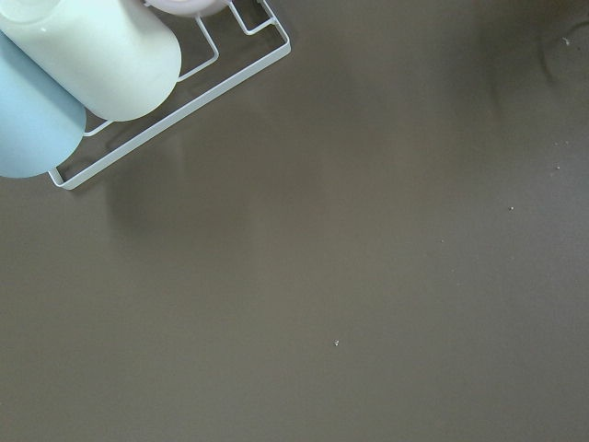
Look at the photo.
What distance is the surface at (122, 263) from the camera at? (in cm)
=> 36 centimeters.
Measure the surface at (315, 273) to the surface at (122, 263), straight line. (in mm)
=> 161 millimeters.
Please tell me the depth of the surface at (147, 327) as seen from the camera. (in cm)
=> 35 centimeters.
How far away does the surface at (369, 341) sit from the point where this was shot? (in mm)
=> 332 millimeters.
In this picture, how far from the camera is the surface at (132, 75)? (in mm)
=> 257 millimeters.
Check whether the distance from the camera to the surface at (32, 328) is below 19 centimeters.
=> No.
